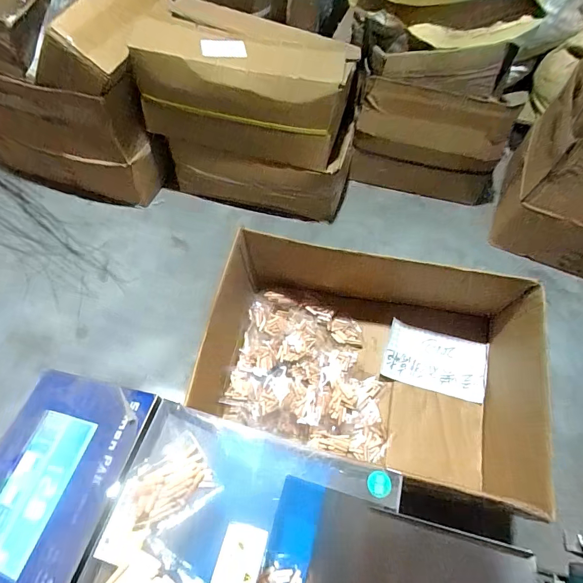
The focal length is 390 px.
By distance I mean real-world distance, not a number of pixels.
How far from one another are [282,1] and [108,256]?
2.684ft

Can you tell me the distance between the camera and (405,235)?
1.081m

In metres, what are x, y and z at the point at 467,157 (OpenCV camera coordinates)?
(0.449, -0.342, 0.987)

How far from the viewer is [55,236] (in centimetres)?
105.2

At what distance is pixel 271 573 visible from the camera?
17.95 inches

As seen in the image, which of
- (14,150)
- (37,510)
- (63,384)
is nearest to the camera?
(37,510)

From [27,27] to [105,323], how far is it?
0.630 meters

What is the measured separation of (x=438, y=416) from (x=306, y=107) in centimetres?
70.9

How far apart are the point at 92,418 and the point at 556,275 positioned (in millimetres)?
1072

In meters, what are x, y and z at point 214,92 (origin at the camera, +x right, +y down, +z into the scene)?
(-0.164, -0.426, 0.829)

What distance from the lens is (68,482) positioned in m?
0.431

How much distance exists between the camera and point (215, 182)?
41.26 inches

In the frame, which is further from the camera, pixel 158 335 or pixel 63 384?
pixel 158 335

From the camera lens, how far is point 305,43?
83.7cm

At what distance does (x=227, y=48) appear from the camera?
813 mm

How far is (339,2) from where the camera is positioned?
1.404 metres

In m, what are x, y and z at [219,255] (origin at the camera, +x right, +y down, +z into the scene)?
(-0.189, -0.094, 1.007)

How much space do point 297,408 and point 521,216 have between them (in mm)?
725

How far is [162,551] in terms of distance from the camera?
1.223 ft

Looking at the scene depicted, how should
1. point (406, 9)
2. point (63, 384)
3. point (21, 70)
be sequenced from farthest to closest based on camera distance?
point (406, 9), point (21, 70), point (63, 384)

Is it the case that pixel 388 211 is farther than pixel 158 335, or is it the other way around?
pixel 388 211

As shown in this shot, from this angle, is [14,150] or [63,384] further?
[14,150]

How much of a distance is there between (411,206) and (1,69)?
3.413ft
